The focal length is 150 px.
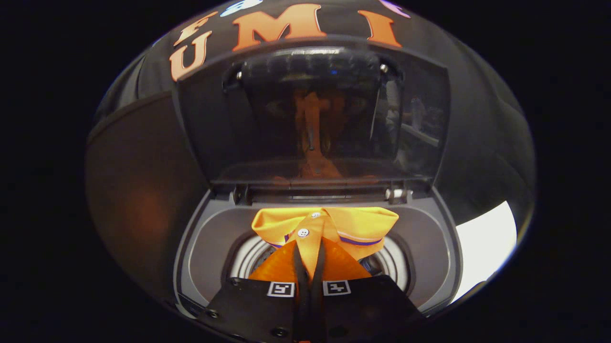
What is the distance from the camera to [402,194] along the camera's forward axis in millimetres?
220

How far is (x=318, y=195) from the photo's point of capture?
0.241 metres

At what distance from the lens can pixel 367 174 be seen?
22.8 cm

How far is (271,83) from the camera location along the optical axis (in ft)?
0.535

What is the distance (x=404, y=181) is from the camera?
0.737 ft
